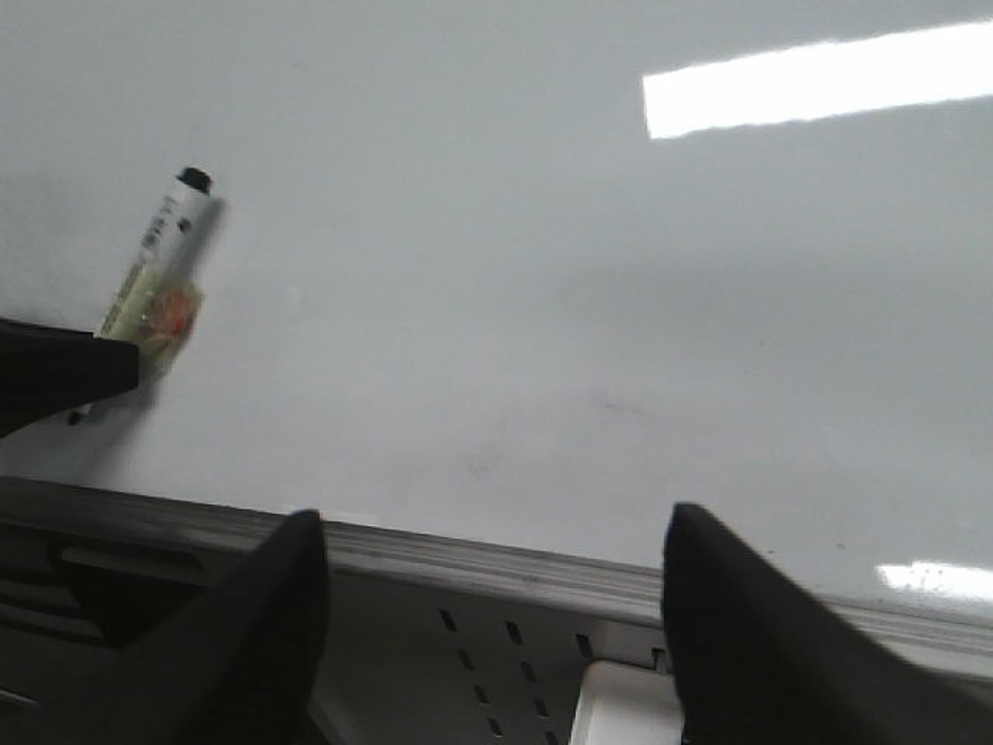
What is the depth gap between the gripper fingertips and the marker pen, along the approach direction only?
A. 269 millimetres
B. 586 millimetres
A
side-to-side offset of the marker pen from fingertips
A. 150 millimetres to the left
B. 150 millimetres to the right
A
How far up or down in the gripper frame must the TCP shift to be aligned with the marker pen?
7 millimetres up
